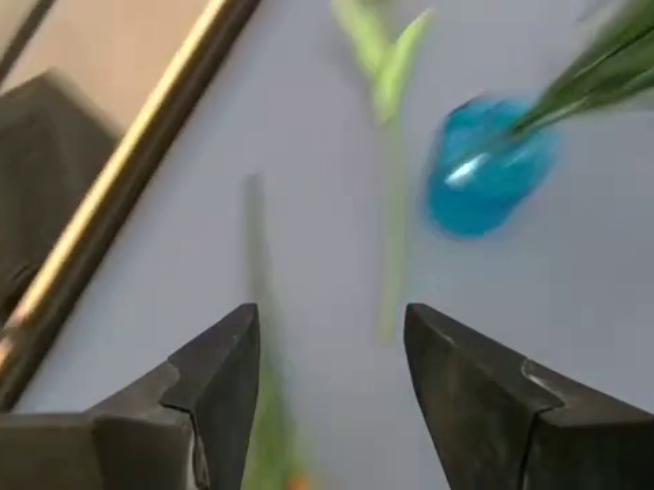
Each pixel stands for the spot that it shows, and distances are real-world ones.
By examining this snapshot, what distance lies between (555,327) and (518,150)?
0.135 metres

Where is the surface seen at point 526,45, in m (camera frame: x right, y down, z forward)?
(0.155, -0.156, 0.356)

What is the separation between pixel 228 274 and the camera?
0.332 meters

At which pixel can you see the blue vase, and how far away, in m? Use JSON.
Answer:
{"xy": [489, 162], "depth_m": 0.239}

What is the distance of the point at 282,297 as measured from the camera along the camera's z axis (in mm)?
325

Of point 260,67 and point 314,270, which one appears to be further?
point 260,67

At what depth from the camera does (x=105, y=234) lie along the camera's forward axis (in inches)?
13.40

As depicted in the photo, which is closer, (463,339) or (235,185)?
(463,339)

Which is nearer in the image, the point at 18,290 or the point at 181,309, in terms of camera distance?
the point at 181,309

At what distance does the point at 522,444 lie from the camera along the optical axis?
0.063m

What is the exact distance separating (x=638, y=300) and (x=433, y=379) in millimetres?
280

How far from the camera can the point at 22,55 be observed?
4.766 ft

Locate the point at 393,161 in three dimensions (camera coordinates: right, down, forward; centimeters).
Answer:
(5.0, -6.4, 34.3)

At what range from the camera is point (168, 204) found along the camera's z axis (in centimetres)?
35.2

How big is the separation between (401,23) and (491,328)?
0.254 m

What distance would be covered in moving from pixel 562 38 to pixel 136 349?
40.5 centimetres

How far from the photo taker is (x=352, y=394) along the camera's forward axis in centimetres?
30.4

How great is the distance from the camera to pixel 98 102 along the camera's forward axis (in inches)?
54.02
